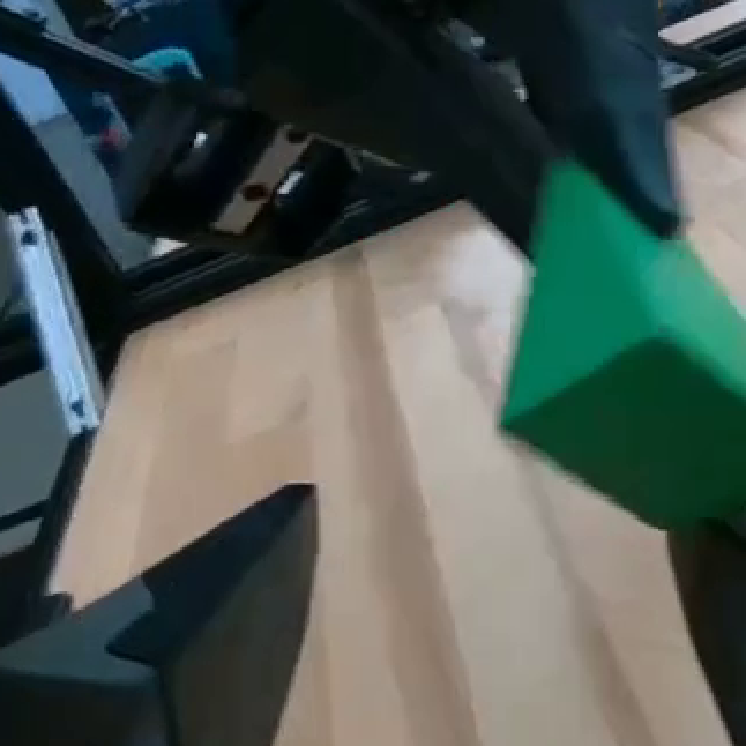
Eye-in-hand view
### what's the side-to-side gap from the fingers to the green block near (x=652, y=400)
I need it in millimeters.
Right by 13 mm

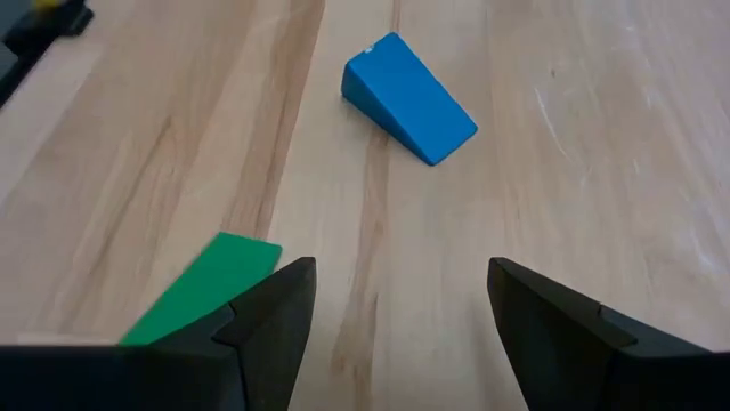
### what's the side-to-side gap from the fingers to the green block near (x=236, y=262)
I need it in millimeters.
Left by 61 mm

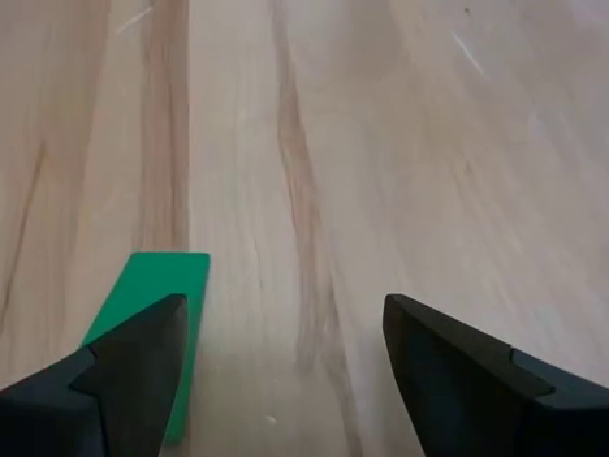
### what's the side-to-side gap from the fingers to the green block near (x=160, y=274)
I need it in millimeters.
Left by 39 mm

